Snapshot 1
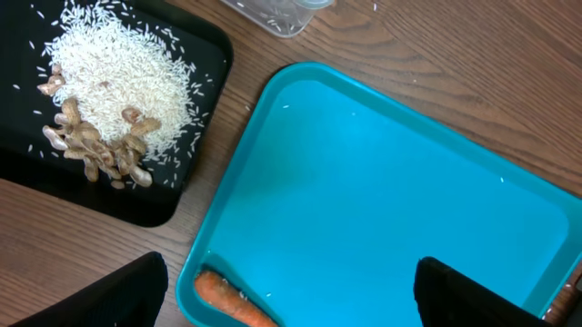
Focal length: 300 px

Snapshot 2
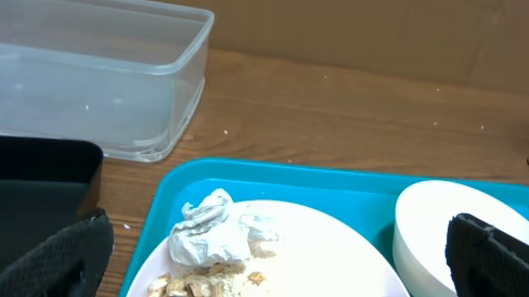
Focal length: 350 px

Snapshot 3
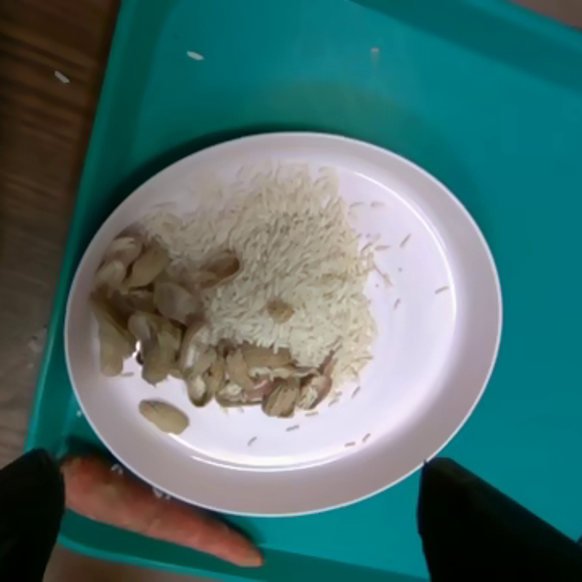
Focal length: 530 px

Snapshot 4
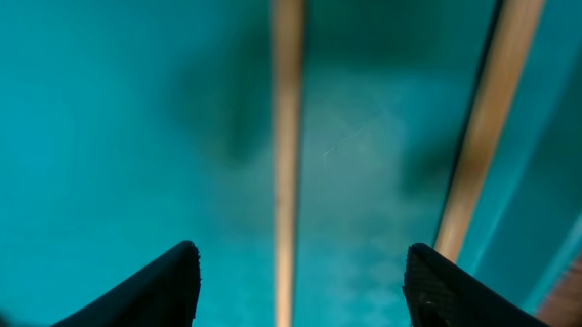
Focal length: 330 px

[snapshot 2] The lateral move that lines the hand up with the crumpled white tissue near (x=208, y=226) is 5.0 centimeters left.
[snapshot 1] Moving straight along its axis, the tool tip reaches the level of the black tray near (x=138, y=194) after 17.9 centimeters.
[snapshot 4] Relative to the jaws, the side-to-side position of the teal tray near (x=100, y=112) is 6.5 centimeters left.
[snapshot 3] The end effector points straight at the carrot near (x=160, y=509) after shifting 4.2 centimeters left and 14.8 centimeters down.
